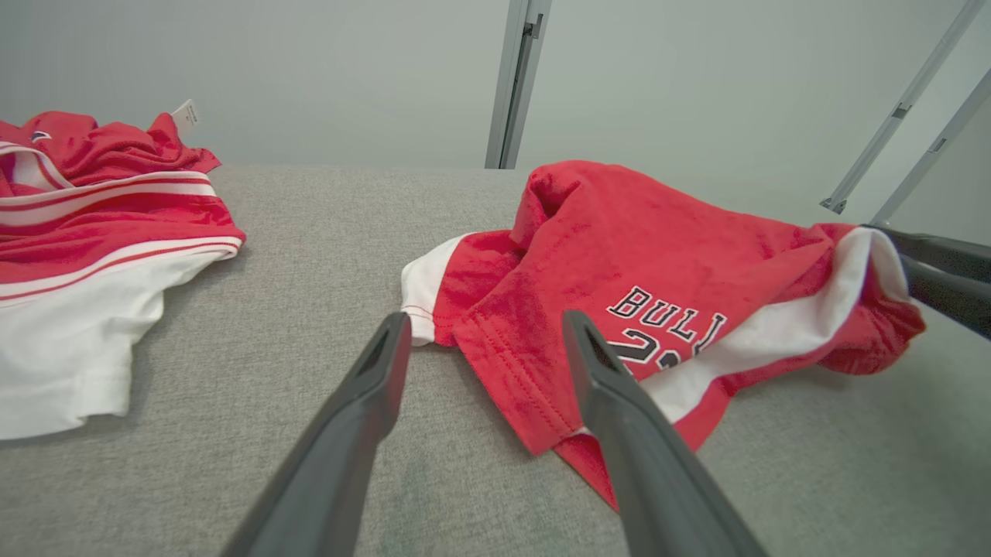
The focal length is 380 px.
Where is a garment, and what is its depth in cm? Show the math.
Position in the image: (658, 255)
Opposite edges: (584, 161), (719, 420)
Span in pixels = √((719 − 584)² + (420 − 161)²) = 292 px
Actual span ≈ 14.7 cm
Distance = focal length × actual span / span in pixels = 380 × 14.7 / 292 = 19.1 cm
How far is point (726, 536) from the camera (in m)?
0.052
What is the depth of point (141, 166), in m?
0.269
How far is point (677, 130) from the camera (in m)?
0.778
